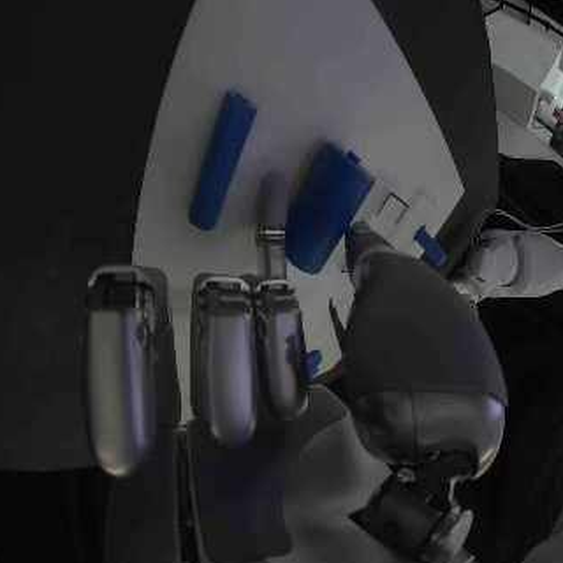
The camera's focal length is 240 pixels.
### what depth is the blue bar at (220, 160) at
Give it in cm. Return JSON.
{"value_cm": 9.3}

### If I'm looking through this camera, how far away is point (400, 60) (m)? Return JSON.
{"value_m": 0.109}

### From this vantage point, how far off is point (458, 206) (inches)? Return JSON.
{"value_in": 12.1}

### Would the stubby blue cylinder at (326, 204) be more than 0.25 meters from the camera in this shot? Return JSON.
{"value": false}

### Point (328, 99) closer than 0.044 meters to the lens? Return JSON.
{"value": false}

